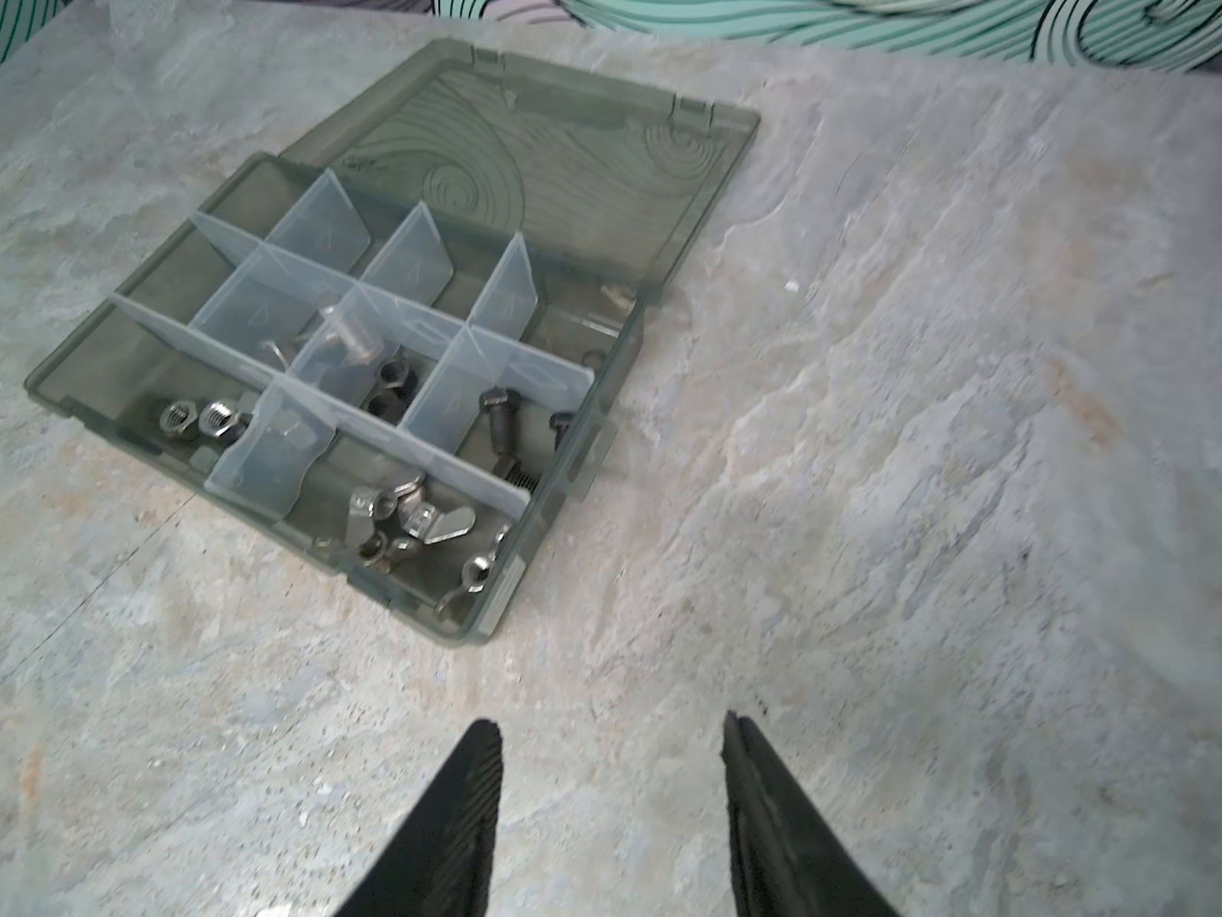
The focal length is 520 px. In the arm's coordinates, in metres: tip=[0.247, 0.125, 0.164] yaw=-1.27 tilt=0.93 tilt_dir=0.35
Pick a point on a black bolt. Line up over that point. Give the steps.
Black bolt: pixel (498, 399)
Where the gripper would land: (621, 735)
Gap right in the picture ≈ -0.064 m
Gap up in the picture ≈ 0.155 m
Picture right, in the arm's axes = (cos(yaw), sin(yaw)) = (cos(-1.27), sin(-1.27)) = (0.296, -0.955)
Picture up, in the arm's axes = (-sin(yaw), cos(yaw)) = (0.955, 0.296)
Move = gap right × picture right + gap up × picture up = -0.064 × (0.296, -0.955) + 0.155 × (0.955, 0.296) = (0.129, 0.107) m
Target = tip + move = (0.247, 0.125) + (0.129, 0.107) = (0.376, 0.232) m
Distance to move = √(0.129² + 0.107²) = 0.168 m
Lined up before moving (within 0.02 m)? 0.168 ≥ 0.02, so no
